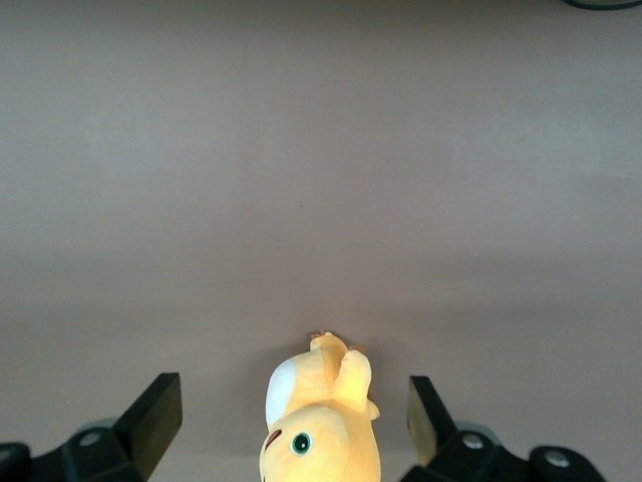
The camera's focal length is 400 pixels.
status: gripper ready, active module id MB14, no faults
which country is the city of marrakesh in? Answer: morocco
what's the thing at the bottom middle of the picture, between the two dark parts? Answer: a yellow plush toy
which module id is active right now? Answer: MB14
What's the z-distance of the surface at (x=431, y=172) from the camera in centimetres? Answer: About 52.2 centimetres.
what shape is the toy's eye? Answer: the eye is round.
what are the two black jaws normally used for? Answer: gripping and picking things up
